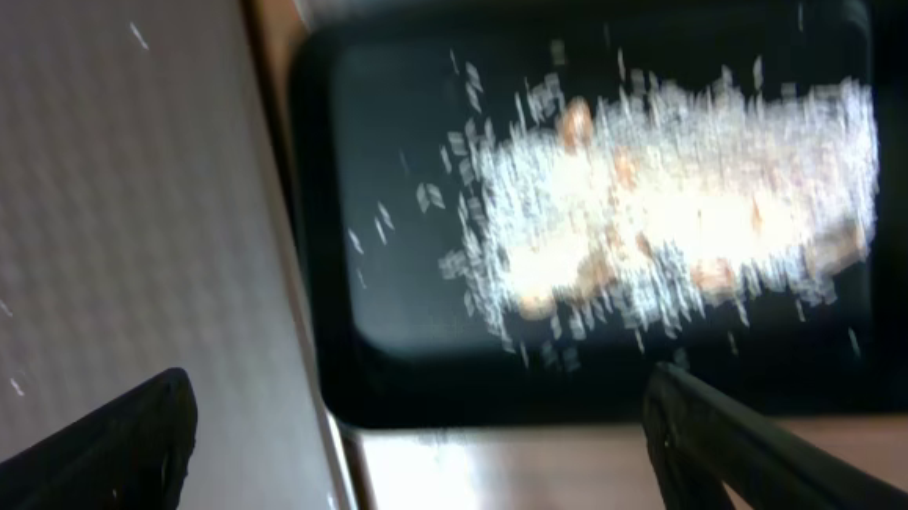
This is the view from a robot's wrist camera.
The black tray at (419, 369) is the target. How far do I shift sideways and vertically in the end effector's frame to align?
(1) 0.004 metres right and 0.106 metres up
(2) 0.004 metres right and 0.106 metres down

(2) 0.004 metres right and 0.106 metres down

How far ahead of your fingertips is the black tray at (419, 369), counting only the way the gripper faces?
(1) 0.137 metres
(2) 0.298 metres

(1) 0.137 metres

